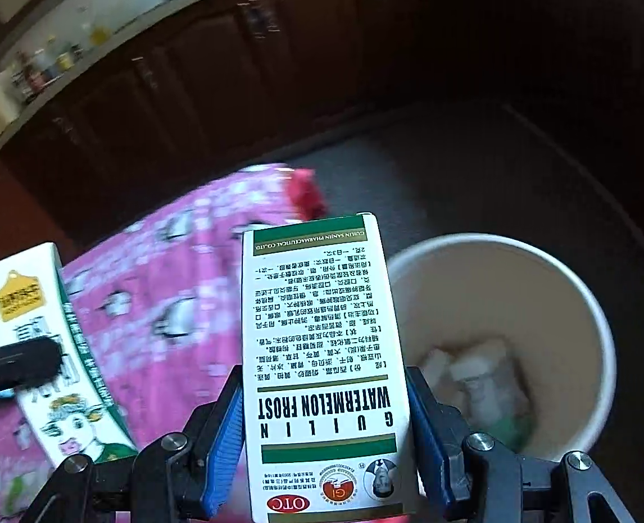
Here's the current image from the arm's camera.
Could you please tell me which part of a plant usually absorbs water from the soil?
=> The roots
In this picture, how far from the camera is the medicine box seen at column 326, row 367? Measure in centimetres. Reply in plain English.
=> Judging by eye, the medicine box seen at column 326, row 367 is 10.2 centimetres from the camera.
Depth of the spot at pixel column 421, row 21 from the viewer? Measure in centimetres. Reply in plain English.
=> The spot at pixel column 421, row 21 lies at roughly 104.1 centimetres from the camera.
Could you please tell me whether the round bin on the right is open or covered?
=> Open, with items inside
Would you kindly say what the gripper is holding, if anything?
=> The gripper is holding a white and green box labelled "Watermelon Frost".
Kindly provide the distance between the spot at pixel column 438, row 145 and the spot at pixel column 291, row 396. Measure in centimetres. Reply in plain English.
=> The direct distance between the spot at pixel column 438, row 145 and the spot at pixel column 291, row 396 works out to 129.5 centimetres.
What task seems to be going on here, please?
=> Picking up and moving a box
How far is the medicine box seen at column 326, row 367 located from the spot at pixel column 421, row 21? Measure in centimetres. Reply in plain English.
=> Measured in 3D, the distance from the medicine box seen at column 326, row 367 to the spot at pixel column 421, row 21 is 138.4 centimetres.
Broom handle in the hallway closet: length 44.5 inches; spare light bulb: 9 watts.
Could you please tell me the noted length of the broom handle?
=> The broom handle is noted as 44.5 inches long.
